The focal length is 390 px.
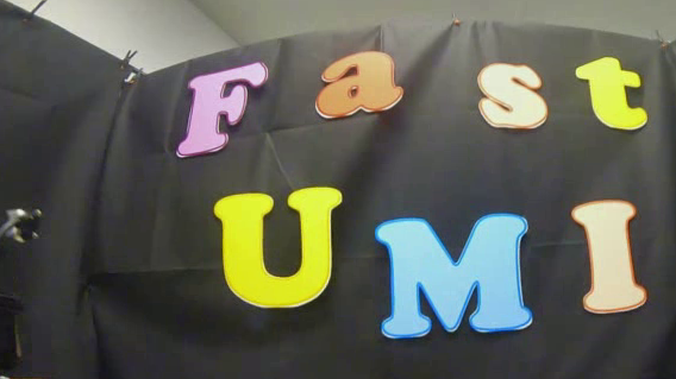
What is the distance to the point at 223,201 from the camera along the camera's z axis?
0.979 m

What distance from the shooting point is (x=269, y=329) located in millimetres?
846

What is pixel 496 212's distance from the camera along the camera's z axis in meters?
0.816

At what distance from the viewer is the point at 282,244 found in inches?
35.42

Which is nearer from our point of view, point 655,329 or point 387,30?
point 655,329

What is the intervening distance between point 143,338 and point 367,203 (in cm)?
75.3

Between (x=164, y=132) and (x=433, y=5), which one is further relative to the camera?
(x=433, y=5)

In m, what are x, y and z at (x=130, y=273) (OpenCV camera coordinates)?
(-0.615, 0.225, 0.973)

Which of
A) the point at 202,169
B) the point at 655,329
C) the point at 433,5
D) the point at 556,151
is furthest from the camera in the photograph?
the point at 433,5

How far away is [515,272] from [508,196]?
0.204m

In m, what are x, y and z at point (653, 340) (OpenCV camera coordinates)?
(0.715, 0.361, 0.587)

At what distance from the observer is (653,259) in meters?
0.666

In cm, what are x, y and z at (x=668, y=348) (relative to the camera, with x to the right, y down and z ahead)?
(75.6, 38.4, 56.5)

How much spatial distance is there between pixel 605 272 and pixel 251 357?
876 mm

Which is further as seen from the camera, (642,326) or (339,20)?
(339,20)

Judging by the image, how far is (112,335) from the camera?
0.912 meters

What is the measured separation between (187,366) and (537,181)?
1.040 meters

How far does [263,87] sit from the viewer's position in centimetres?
109.7

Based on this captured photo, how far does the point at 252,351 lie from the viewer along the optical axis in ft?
2.749

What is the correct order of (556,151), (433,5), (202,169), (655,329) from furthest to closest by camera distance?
(433,5), (202,169), (556,151), (655,329)

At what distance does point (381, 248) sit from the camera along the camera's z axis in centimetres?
84.7

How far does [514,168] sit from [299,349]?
2.321 ft

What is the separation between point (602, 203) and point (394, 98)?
23.86 inches
